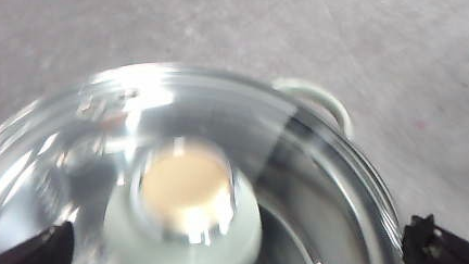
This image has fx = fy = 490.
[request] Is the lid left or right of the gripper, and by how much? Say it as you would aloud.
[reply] Left twenty-three millimetres
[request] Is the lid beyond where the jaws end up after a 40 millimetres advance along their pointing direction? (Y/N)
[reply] Y
